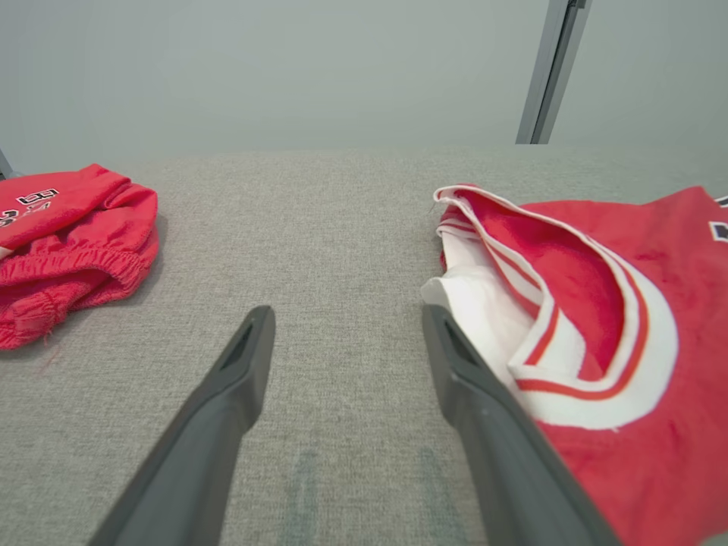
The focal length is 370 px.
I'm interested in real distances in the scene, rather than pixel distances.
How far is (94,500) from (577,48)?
31.46 inches

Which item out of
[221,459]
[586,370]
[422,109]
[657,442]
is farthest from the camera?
[422,109]

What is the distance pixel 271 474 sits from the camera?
140 millimetres

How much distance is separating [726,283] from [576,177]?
7.70 inches

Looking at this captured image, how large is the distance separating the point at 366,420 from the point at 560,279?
0.363ft

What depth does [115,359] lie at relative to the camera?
180 millimetres

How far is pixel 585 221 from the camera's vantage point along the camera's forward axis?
20.7 cm

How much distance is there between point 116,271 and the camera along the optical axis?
0.636 ft

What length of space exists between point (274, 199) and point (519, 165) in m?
0.225

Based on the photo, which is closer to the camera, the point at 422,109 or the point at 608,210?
the point at 608,210

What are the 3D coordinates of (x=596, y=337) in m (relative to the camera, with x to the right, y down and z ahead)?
(0.093, 0.026, 0.147)

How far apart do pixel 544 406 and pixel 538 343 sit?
2.5cm

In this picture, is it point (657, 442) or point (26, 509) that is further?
point (26, 509)

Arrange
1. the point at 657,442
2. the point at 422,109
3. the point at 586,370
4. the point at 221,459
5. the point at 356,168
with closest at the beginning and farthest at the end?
the point at 221,459, the point at 657,442, the point at 586,370, the point at 356,168, the point at 422,109

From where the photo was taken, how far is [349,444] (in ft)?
0.484

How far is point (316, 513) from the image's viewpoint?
13.0 cm

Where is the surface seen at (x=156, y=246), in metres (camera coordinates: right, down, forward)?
(-0.131, -0.017, 0.233)

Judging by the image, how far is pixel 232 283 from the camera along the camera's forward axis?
0.220 meters

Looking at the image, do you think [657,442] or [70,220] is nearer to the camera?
[657,442]

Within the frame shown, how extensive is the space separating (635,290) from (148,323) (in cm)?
23.5

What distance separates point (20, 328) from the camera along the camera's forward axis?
0.568 ft

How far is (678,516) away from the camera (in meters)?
0.093

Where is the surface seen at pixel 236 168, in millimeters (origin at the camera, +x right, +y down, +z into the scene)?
(-124, -102, 367)
